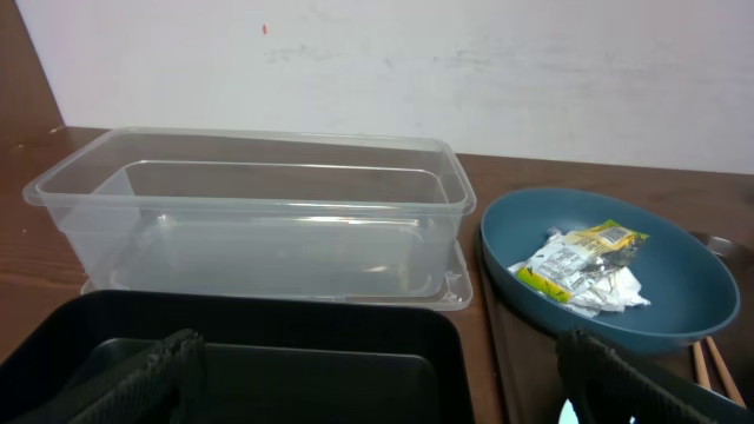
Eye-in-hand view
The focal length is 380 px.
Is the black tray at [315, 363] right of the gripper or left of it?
left
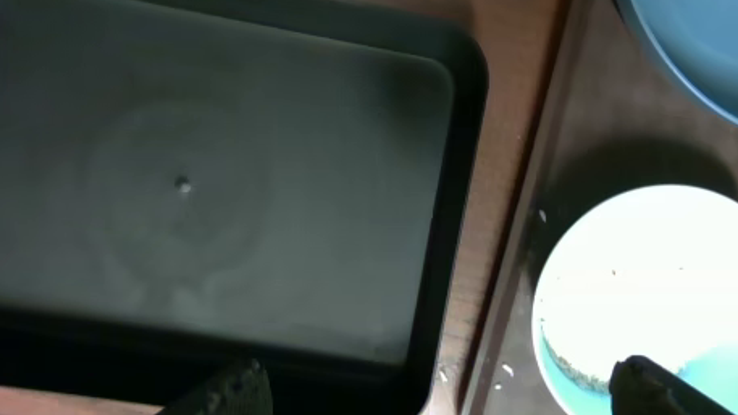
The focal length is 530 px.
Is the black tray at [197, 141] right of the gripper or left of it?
left
